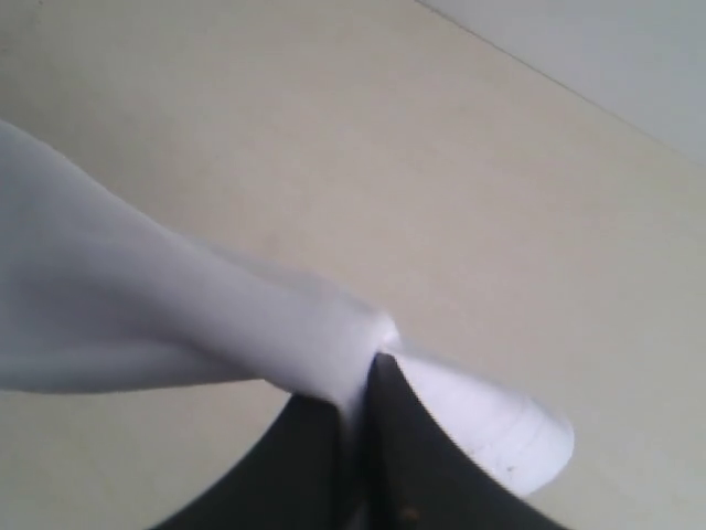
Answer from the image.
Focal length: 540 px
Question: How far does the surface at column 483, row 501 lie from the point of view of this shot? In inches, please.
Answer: 2.6 in

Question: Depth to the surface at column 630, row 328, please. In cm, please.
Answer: 45.8 cm

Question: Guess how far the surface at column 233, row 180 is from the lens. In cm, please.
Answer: 49.2 cm

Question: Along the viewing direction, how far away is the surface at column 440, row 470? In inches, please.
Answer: 2.9 in

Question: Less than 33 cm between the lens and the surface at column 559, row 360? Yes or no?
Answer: no

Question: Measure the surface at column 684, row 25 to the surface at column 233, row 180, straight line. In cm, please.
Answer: 37.7 cm

